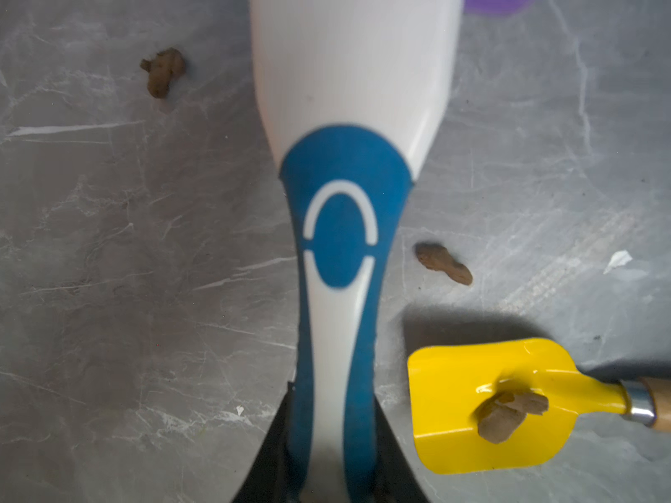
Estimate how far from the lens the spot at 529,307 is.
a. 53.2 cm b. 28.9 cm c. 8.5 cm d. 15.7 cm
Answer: d. 15.7 cm
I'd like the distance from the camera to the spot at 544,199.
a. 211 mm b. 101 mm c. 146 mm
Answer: c. 146 mm
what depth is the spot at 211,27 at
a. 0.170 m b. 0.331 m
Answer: a. 0.170 m
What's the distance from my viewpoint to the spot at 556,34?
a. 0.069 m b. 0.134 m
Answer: b. 0.134 m
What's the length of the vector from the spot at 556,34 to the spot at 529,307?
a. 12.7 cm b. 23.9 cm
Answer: a. 12.7 cm
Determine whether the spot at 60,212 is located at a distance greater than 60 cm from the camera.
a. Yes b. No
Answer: b. No
